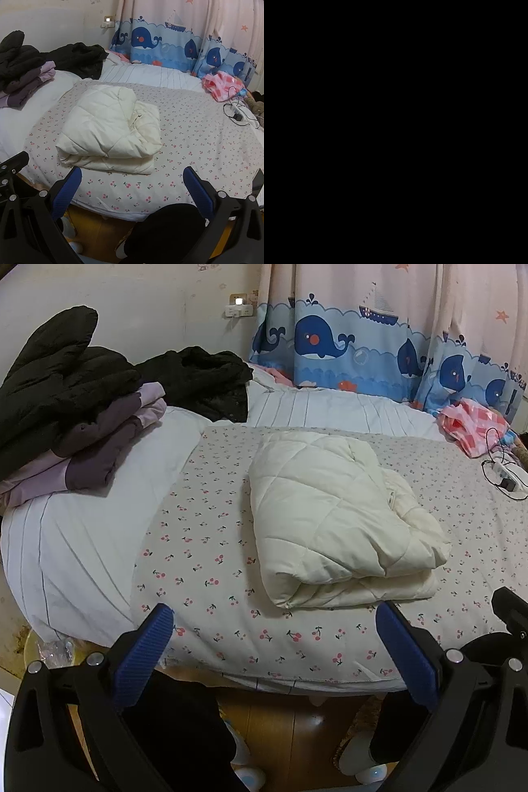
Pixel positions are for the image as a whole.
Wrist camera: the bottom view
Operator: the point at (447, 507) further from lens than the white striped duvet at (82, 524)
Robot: yes
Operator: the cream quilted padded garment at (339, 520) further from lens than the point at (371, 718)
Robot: no
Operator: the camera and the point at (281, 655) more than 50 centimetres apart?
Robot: no
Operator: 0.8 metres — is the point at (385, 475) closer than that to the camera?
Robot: yes
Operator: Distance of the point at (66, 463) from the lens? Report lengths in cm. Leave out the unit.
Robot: 29
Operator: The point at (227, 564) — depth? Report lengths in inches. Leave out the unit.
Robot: 14
